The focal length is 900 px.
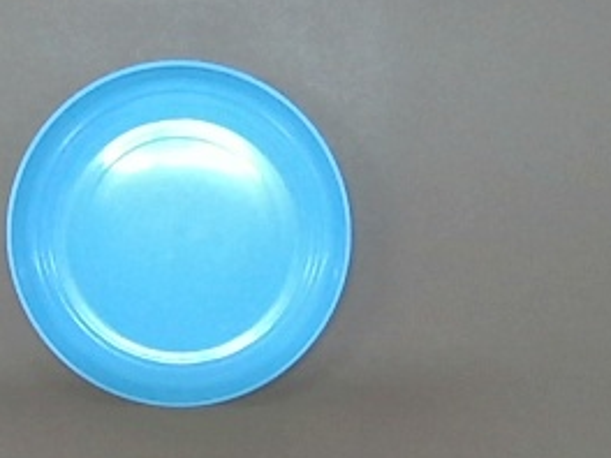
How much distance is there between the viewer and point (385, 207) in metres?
0.550

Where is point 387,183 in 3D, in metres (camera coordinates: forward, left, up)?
(0.550, -0.047, 0.025)

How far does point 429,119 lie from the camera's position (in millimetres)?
551

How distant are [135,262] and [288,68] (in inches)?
5.63

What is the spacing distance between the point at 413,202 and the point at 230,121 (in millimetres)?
118

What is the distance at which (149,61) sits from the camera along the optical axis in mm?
533

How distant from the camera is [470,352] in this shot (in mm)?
559

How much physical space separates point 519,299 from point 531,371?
0.148 feet

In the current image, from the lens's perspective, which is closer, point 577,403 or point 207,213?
point 207,213

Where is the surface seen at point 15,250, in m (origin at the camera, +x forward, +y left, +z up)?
(0.506, 0.167, -0.012)

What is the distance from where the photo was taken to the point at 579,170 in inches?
22.09

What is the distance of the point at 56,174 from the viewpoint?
519 millimetres

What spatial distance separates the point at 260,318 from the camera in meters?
0.537

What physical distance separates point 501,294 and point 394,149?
0.357 feet

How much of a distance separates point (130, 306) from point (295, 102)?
15.3cm

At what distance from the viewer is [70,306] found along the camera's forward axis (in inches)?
20.54

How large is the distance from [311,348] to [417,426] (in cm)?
8.3

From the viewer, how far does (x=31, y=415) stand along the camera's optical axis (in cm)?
53.2

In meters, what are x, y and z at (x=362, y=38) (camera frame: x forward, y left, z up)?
(0.545, -0.030, 0.107)
